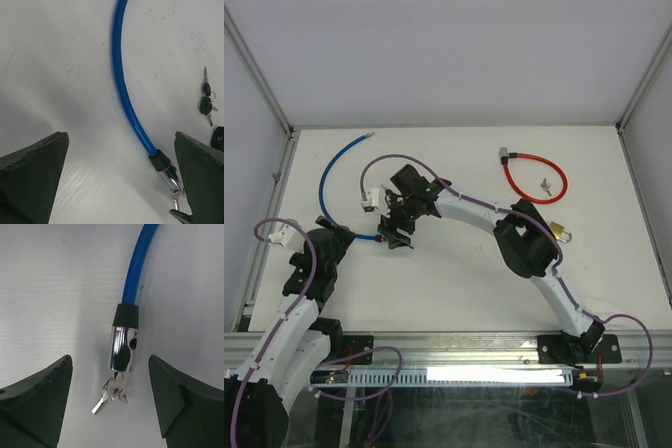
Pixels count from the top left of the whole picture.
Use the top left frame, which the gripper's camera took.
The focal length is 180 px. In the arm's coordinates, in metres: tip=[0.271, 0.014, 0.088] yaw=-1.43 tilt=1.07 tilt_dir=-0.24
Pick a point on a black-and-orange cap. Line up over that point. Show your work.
Black-and-orange cap: pixel (223, 140)
Going straight down, the gripper lands at: (86, 133)
Error right in the picture ≈ 0.245 m
Error up in the picture ≈ -0.016 m
Picture right, in the arm's axes = (cos(yaw), sin(yaw)) = (cos(-1.43), sin(-1.43)) = (0.140, -0.990)
Picture up, in the arm's axes = (-sin(yaw), cos(yaw)) = (0.990, 0.140)
Move = error right × picture right + error up × picture up = 0.245 × (0.140, -0.990) + (-0.016) × (0.990, 0.140) = (0.018, -0.245) m
Goal = tip + move = (0.271, 0.014) + (0.018, -0.245) = (0.289, -0.231) m
Length of the move = √(0.018² + (-0.245)²) = 0.246 m
Lined up before moving (within 0.02 m)? 0.246 ≥ 0.02, so no
